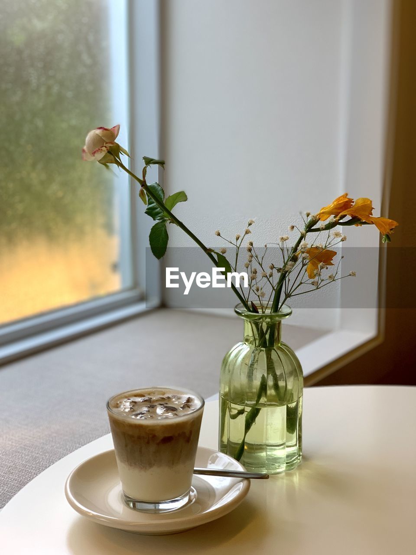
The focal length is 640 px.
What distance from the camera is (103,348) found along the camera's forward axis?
208cm

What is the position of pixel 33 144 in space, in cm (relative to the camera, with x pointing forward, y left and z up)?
(221, 61, 46)

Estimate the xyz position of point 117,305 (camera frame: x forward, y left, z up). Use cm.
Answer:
(253, 36, -11)

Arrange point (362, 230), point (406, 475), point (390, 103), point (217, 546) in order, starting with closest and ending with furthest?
point (217, 546) < point (406, 475) < point (362, 230) < point (390, 103)

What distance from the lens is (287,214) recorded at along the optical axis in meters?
1.30

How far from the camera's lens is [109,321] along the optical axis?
234 cm

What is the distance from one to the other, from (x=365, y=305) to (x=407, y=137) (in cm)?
59

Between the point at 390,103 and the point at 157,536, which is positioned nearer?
the point at 157,536

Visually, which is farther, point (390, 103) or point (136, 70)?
point (136, 70)

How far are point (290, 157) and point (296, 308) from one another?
108cm

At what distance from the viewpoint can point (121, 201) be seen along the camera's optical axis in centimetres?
260

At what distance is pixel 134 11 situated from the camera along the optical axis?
246 centimetres

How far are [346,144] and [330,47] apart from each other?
315 mm

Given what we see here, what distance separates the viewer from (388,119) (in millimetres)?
2020

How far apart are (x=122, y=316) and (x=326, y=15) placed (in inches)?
49.9

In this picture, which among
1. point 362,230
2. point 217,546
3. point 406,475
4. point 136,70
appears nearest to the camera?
point 217,546

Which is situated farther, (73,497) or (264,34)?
(264,34)

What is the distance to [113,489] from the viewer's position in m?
0.70

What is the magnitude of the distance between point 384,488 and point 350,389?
35 cm

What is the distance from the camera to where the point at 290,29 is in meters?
2.08

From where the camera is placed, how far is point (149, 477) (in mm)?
646

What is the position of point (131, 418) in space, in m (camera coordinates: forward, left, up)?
(0.63, 0.08, -0.14)

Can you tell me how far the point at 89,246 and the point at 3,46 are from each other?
2.58ft
